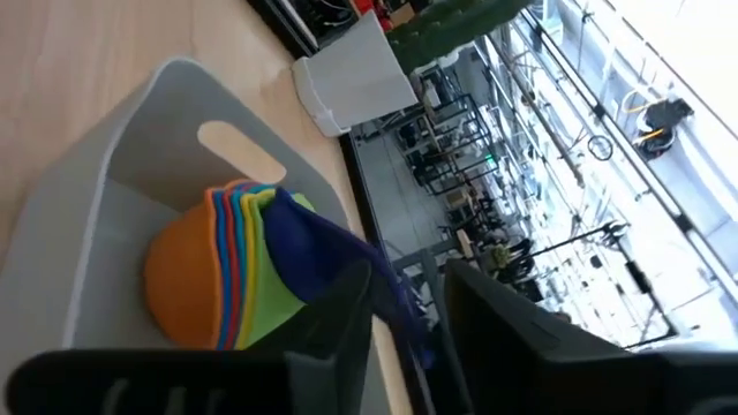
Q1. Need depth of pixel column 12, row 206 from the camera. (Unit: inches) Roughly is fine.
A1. 6 in

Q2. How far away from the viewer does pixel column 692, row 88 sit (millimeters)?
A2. 3098 mm

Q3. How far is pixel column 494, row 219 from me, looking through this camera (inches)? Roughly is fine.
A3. 158 in

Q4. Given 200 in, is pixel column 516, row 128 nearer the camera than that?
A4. yep

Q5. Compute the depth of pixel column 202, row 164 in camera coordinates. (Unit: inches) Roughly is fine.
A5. 8 in

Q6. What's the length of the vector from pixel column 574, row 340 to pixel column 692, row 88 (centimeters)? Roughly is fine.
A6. 417 cm

